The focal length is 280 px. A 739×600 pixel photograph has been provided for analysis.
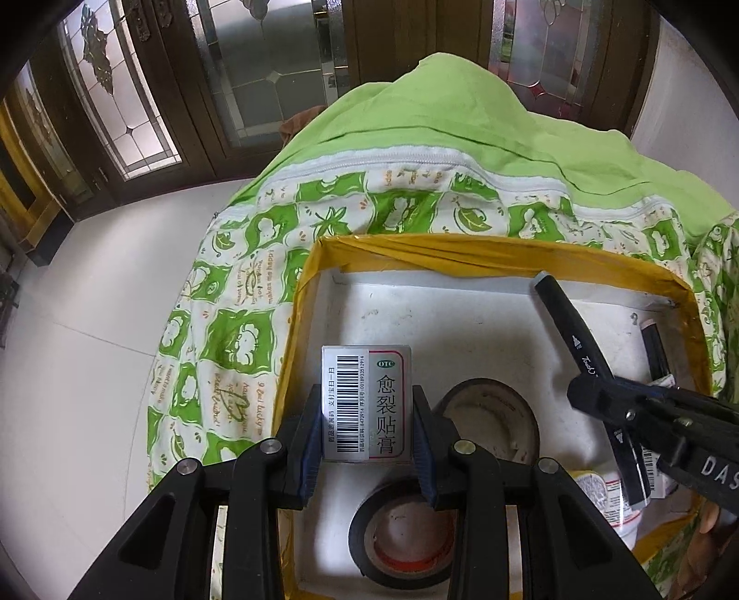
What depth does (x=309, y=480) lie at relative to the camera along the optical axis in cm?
7.3

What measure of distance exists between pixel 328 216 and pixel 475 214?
94 millimetres

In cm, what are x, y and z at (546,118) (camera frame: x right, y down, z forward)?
(26.1, -28.9, 26.9)

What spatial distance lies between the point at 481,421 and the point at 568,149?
1.017 ft

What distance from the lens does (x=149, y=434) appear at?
0.132 metres

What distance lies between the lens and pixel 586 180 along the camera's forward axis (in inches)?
8.02

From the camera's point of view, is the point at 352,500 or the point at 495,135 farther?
the point at 495,135

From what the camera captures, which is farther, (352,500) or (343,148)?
(343,148)

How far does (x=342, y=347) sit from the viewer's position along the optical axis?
10.6cm

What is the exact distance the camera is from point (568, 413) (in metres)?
0.131

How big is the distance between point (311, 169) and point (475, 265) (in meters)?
0.118

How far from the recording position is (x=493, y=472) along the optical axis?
64 millimetres

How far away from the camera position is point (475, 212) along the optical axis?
6.49 inches

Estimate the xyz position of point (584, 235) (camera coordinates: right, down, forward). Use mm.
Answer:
(162, -61, 156)

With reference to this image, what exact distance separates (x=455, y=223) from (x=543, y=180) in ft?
0.291

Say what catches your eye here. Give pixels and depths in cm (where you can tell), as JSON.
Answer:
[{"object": "small white medicine box", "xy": [366, 403], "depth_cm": 9.9}, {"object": "foil-lidded pot", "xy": [596, 494]}, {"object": "green patterned cloth", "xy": [231, 333], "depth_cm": 15.8}]

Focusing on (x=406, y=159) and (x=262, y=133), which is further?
(x=262, y=133)

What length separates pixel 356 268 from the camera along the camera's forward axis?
0.157 metres
